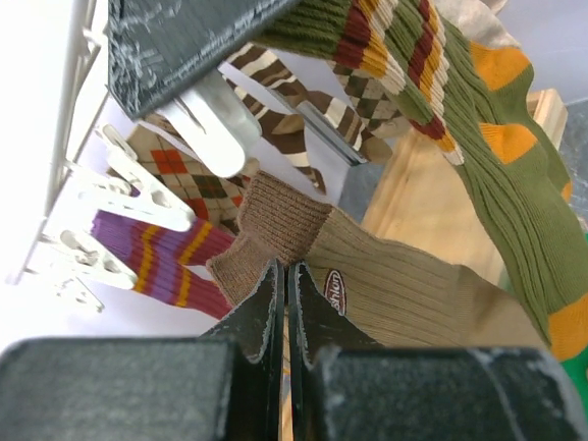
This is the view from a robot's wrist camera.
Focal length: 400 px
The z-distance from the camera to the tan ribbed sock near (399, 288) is 19.6 centimeters.
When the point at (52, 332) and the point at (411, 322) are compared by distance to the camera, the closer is the point at (411, 322).
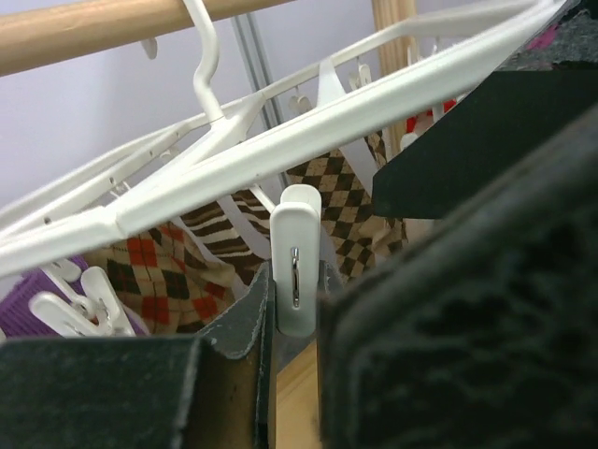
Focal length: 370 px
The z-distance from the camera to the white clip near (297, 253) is 11.5 centimeters.
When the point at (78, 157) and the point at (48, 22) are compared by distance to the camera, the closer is the point at (48, 22).
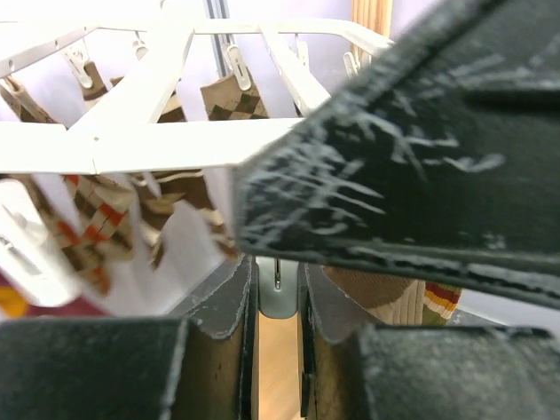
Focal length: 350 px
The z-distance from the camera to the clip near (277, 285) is 12.4 centimeters.
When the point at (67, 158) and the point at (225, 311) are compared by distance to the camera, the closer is the point at (225, 311).
